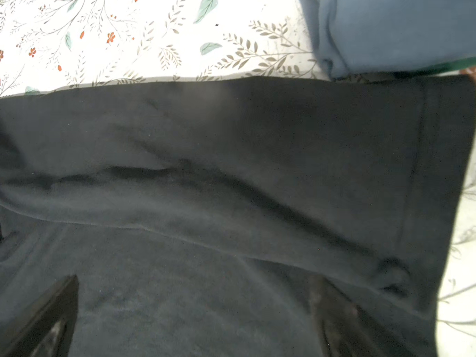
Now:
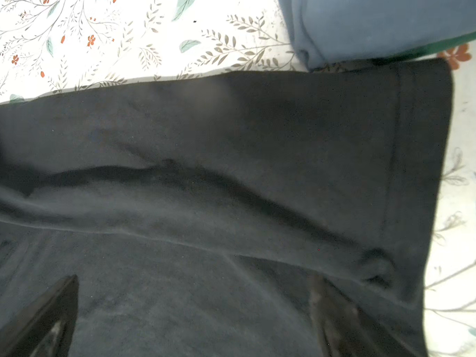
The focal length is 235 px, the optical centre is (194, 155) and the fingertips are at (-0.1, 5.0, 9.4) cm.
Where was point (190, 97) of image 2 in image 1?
[210, 99]
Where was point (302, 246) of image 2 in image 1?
[318, 252]
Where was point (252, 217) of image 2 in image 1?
[269, 221]
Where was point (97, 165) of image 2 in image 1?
[114, 163]
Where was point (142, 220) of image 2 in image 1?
[160, 218]
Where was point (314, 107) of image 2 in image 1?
[335, 116]
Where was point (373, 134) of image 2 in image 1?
[395, 145]
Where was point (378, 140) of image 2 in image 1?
[399, 151]
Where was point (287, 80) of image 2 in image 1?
[308, 87]
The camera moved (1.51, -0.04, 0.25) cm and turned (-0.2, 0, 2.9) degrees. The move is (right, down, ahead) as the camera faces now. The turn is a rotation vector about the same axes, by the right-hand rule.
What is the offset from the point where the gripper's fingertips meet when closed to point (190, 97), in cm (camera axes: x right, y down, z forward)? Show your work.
Same point in image 1: (210, 99)
Lens distortion: small
Corrected for the turn = (210, 99) rotated by (0.2, 0, -2.9) degrees = (207, 97)
Parallax in x = 207 - 190 = 17 px
Pixels from centre = 207 - 194 = 13 px
Depth = (focal length × move right - pixels from centre × move ahead) / parallax = (235 × 1.51 - 13 × 0.25) / 17 = (354.85 - 3.25) / 17 = 351.6 / 17 = 20.7 cm
Right of the camera ≈ -0.3 cm
Down from the camera ≈ -4.9 cm
From the fingertips = (right, down, depth) - fingertips = (-0.3, -4.9, 20.7) - (-0.1, 5.0, 9.4) = (-0.2, -9.9, 11.3) cm
Between the fingers? no
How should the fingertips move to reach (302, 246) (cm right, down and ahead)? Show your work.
Same point in image 1: (318, 252)
Lens distortion: small
Corrected for the turn = (318, 252) rotated by (0.2, 0, -2.9) degrees = (323, 245)
Parallax in x = 323 - 302 = 21 px
Pixels from centre = 323 - 194 = 129 px
Depth = (focal length × move right - pixels from centre × move ahead) / parallax = (235 × 1.51 - 129 × 0.25) / 21 = (354.85 - 32.25) / 21 = 322.6 / 21 = 15.4 cm
Right of the camera ≈ 7.1 cm
Down from the camera ≈ 5.6 cm
From the fingertips = (right, down, depth) - fingertips = (7.1, 5.6, 15.4) - (-0.1, 5.0, 9.4) = (7.2, 0.6, 6.0) cm
Between the fingers? no
